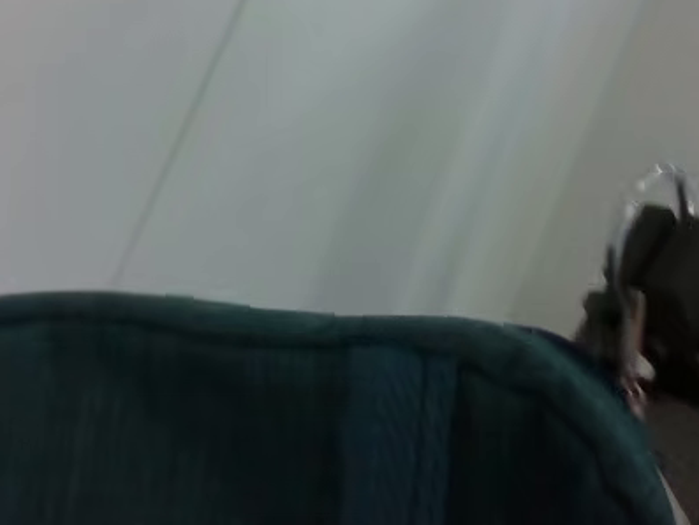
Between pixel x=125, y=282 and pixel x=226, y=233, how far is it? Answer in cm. Roughly 10.7 centimetres in a straight line.
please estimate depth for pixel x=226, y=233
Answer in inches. The camera is 30.6 inches from pixel x=226, y=233.
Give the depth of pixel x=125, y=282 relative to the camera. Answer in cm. That's 69.0 centimetres.
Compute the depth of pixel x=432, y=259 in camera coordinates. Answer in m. Pixel x=432, y=259 sits about 1.189 metres away.
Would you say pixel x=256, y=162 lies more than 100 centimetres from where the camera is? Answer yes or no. no
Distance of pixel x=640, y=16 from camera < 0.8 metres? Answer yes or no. no
